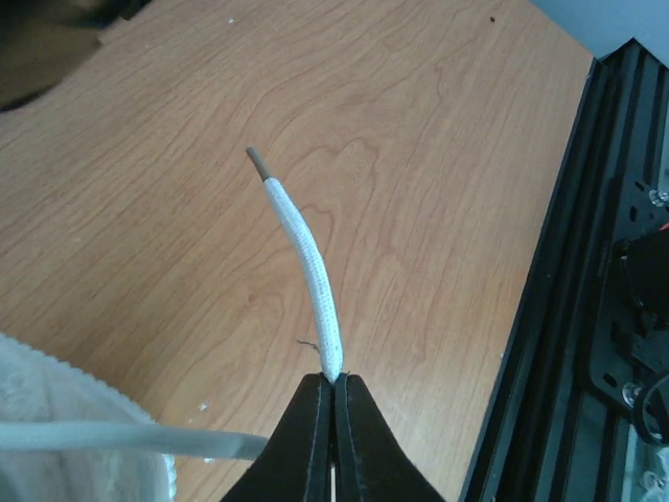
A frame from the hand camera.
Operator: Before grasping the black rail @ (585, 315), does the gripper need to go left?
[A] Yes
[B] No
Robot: [B] No
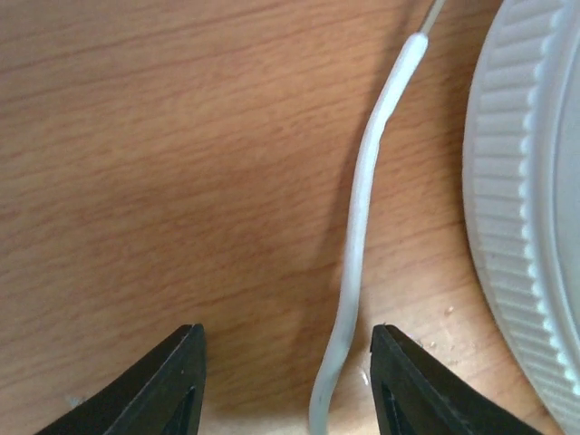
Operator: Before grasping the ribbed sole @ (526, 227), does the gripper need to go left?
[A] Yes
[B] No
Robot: [B] No
